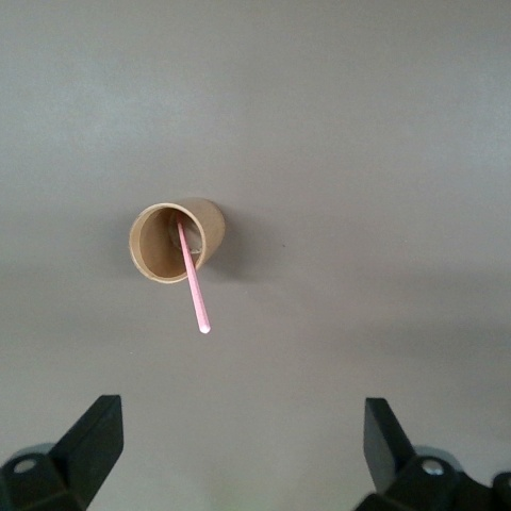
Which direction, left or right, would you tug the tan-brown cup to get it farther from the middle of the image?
left
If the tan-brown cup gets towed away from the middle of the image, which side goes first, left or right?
left
